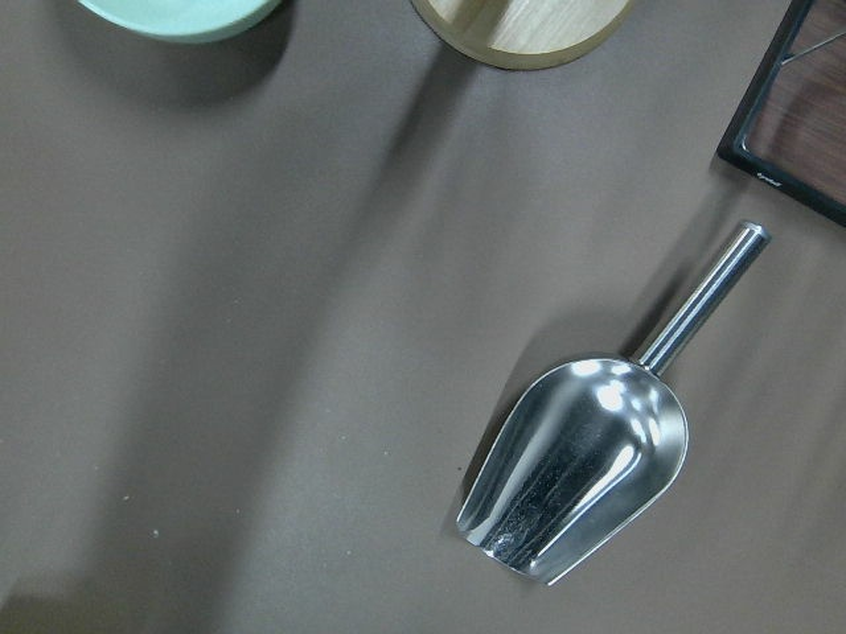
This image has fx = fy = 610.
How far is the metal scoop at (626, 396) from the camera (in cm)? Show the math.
Actual size ≈ 7.8 cm
Opposite edges: (593, 357), (681, 462)
Apparent size = √((681 - 593)² + (462 - 357)²) = 137 px
Distance = focal length · actual size / apparent size = 610 · 7.8 / 137 = 34.7 cm
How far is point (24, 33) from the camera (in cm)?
33.9
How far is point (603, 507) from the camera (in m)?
0.353
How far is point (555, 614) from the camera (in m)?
0.382
